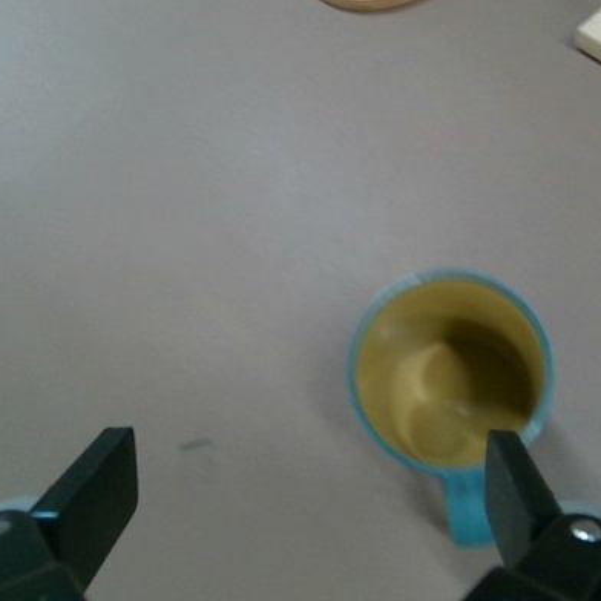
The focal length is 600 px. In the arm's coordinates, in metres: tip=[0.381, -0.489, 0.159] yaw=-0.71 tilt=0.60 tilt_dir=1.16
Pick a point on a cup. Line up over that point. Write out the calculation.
Cup: pixel (451, 367)
Where the gripper would land: (395, 502)
Offset right in the image ≈ 0.036 m
Offset up in the image ≈ 0.068 m
Image right, in the arm's axes = (cos(yaw), sin(yaw)) = (cos(-0.71), sin(-0.71)) = (0.758, -0.652)
Image up, in the arm's axes = (-sin(yaw), cos(yaw)) = (0.652, 0.758)
Move = offset right × image right + offset up × image up = 0.036 × (0.758, -0.652) + 0.068 × (0.652, 0.758) = (0.072, 0.028) m
Target = tip + move = (0.381, -0.489) + (0.072, 0.028) = (0.453, -0.461) m
Distance to move = √(0.072² + 0.028²) = 0.077 m
Already lined up (within 0.02 m)? 0.077 ≥ 0.02, so no
